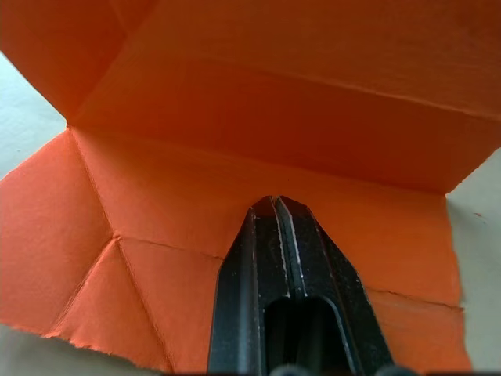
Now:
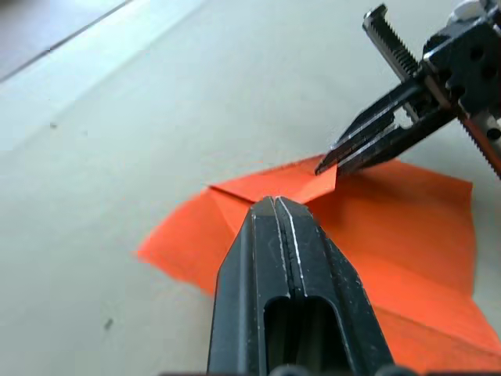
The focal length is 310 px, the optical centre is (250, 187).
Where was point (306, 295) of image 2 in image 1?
on the gripper
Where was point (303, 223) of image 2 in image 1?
on the gripper
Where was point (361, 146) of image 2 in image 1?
moved
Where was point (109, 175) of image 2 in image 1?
out of view
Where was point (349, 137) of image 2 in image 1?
moved
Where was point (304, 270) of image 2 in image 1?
on the gripper
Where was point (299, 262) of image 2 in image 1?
on the gripper
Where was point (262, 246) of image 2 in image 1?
on the gripper
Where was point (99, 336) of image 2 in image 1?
out of view
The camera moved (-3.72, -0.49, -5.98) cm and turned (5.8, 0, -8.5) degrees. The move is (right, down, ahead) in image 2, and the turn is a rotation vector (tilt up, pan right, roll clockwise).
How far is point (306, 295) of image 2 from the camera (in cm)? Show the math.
In image 1: it moves with the camera, so can't triangulate
Estimated depth ≈ 5.8 cm
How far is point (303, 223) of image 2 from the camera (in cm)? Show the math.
In image 1: it moves with the camera, so can't triangulate
Estimated depth ≈ 7.1 cm
